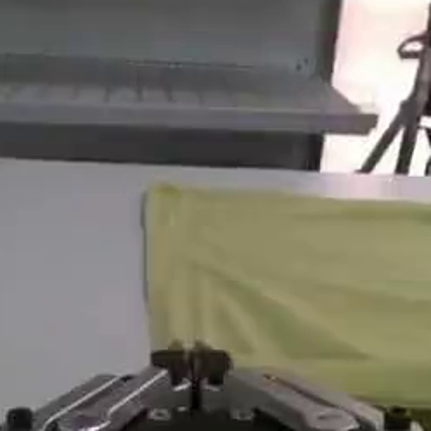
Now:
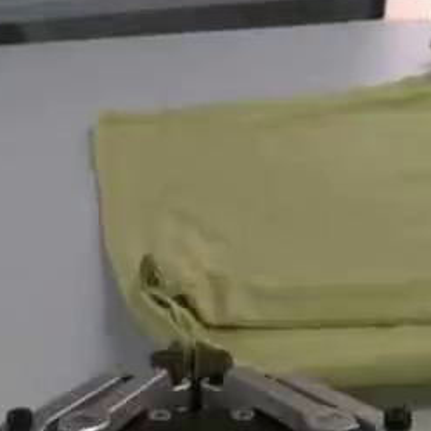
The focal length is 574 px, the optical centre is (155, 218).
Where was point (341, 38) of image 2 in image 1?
[308, 190]
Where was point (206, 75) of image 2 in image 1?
[149, 222]
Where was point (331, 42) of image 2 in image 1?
[297, 193]
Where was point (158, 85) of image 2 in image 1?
[85, 231]
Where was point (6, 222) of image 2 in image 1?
out of view
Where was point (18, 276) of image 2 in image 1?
out of view
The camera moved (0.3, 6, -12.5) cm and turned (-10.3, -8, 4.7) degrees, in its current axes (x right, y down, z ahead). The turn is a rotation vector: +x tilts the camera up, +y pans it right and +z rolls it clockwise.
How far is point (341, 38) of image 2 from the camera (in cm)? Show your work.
Same point in image 1: (308, 190)
Lens distortion: small
Corrected for the turn = (308, 190) rotated by (10.3, 8, -4.7) degrees = (396, 63)
Parallax in x = 396 - 341 = 55 px
Pixels from centre = 396 - 155 = 241 px
Depth = (focal length × move right - pixels from centre × move ahead) / parallax = (574 × 0.3 - 241 × (-12.5)) / 55 = (172.2 - (-3012.5)) / 55 = 3184.7 / 55 = 57.9 cm
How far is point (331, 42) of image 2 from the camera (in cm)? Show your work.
Same point in image 1: (297, 193)
Lens distortion: small
Corrected for the turn = (297, 193) rotated by (10.3, 8, -4.7) degrees = (384, 68)
Parallax in x = 384 - 331 = 53 px
Pixels from centre = 384 - 155 = 229 px
Depth = (focal length × move right - pixels from centre × move ahead) / parallax = (574 × 0.3 - 229 × (-12.5)) / 53 = (172.2 - (-2862.5)) / 53 = 3034.7 / 53 = 57.3 cm
